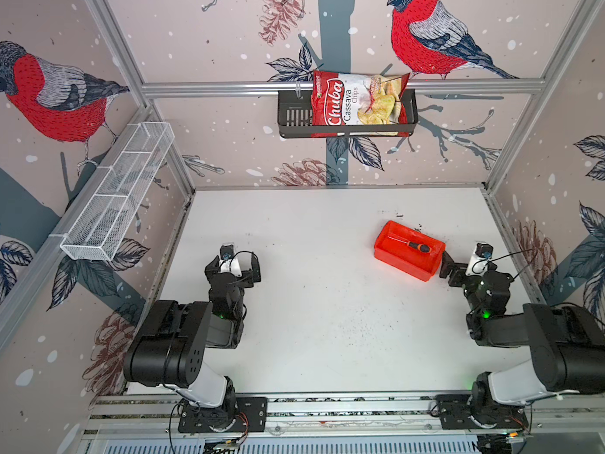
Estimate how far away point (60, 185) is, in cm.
69.5
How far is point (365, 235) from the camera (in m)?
1.053
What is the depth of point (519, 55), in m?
0.894
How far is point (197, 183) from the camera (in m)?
1.260
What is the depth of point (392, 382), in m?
0.821
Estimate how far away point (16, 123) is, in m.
0.599
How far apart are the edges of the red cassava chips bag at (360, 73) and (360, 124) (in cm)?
13.4
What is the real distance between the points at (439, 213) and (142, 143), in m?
1.015
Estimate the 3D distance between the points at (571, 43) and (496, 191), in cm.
55.1
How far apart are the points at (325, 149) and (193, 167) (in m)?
0.509
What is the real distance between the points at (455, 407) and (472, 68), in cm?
91.2
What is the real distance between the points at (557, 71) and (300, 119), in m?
0.742
